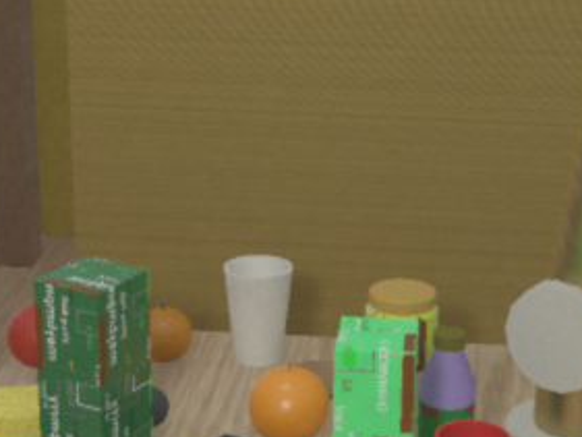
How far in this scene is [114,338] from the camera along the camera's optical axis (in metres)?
1.288

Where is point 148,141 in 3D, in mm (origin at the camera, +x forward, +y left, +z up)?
(1842, 182, 98)

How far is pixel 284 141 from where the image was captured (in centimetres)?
182.0

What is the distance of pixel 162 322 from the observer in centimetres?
157.1

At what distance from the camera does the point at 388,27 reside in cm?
175.9

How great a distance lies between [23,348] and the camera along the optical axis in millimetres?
1548

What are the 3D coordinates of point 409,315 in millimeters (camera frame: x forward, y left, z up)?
(1416, -117, -97)

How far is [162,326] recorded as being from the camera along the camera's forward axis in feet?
5.149

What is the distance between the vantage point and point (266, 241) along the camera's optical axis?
73.40 inches

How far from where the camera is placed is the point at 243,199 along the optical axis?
1851mm

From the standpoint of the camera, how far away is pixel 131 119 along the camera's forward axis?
183.6 centimetres
